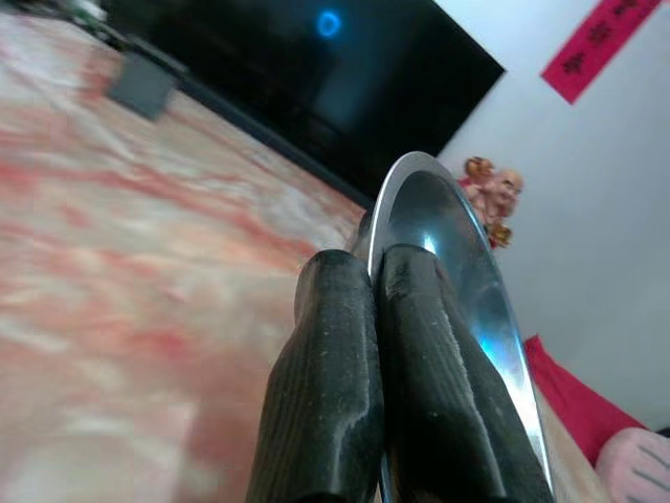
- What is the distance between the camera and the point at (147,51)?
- 51.1 cm
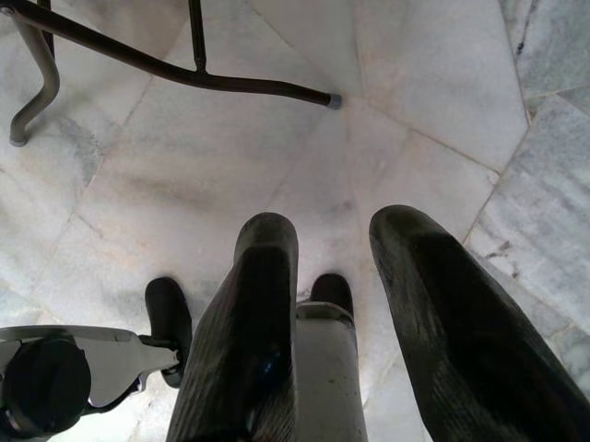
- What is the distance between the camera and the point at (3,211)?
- 71.9 cm
